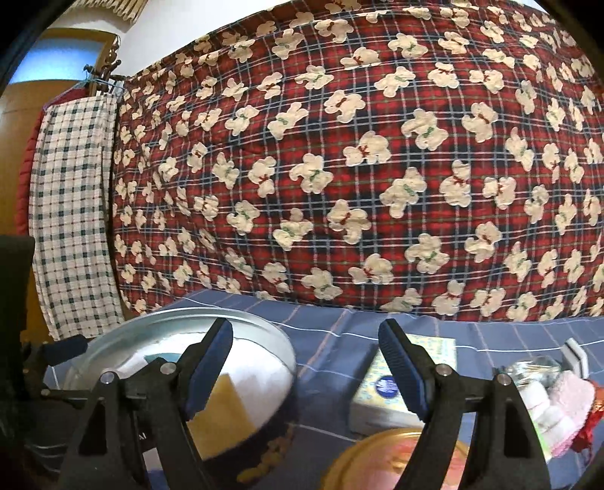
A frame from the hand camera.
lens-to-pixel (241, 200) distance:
44.3 cm.
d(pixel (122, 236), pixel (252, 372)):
75.9 cm.
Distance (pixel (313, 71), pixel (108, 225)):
85.8 cm.
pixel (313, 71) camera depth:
34.5 cm.
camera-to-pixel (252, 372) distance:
25.9 cm.
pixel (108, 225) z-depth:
64.2 cm.
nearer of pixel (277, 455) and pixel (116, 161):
Pixel (277, 455).
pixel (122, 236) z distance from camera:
65.8 cm.
